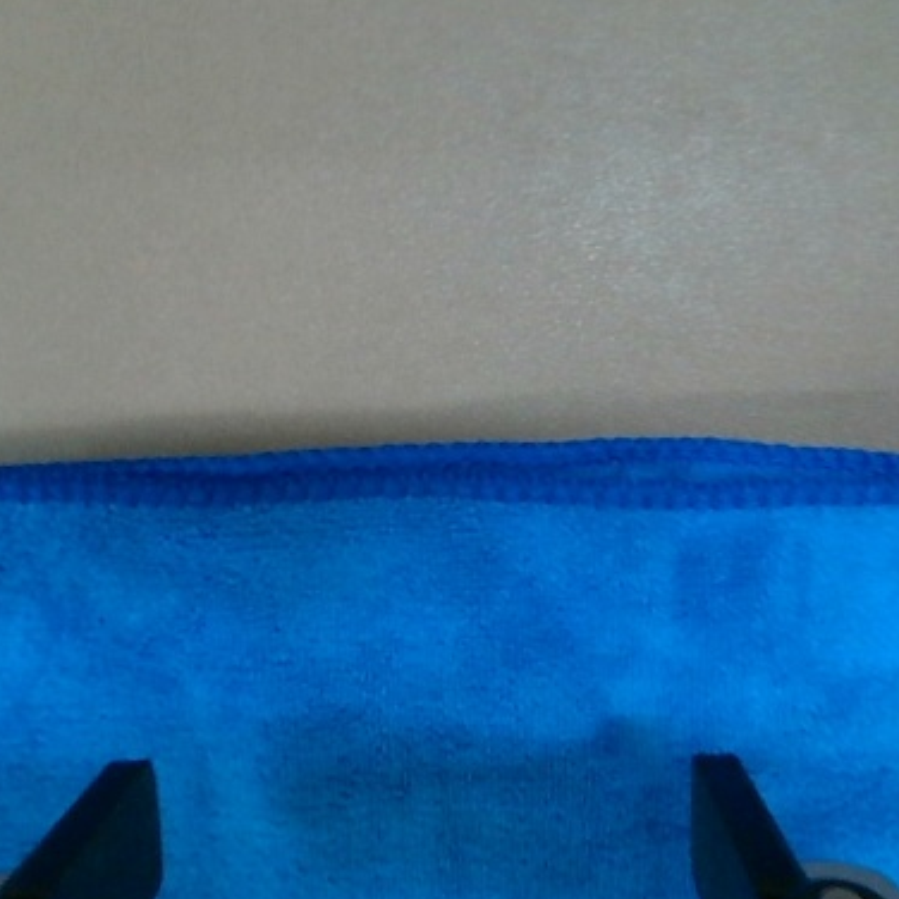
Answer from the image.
(1) How far is the bright blue towel located at [419, 677] beyond where the jaws currently end, along the gripper axis?
Solution: About 0.5 cm along the axis.
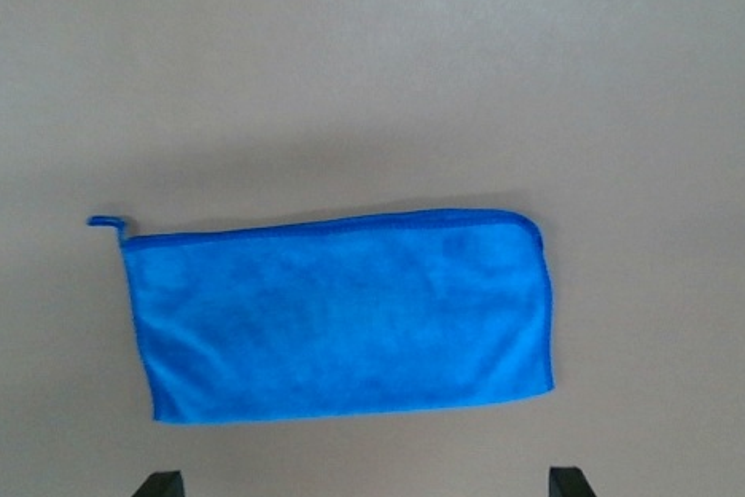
(2) How far is the bright blue towel located at [389, 313] beyond where the jaws currently end, along the gripper axis?
Solution: About 27.6 cm along the axis.
